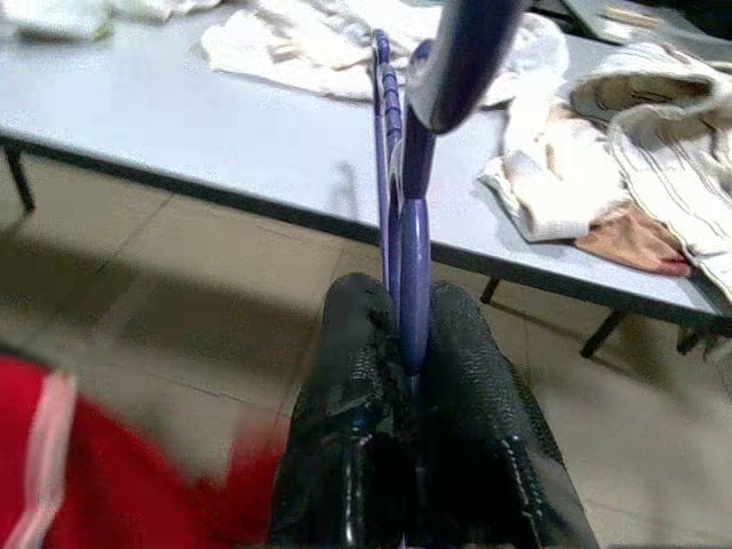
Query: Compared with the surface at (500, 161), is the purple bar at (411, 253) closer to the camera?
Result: Yes
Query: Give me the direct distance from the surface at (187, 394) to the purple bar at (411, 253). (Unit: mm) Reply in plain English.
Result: The distance is about 994 millimeters.
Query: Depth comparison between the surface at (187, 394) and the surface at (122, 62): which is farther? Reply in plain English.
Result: The surface at (187, 394), it's more distant.
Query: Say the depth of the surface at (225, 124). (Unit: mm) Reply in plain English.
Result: Its depth is about 349 millimeters.
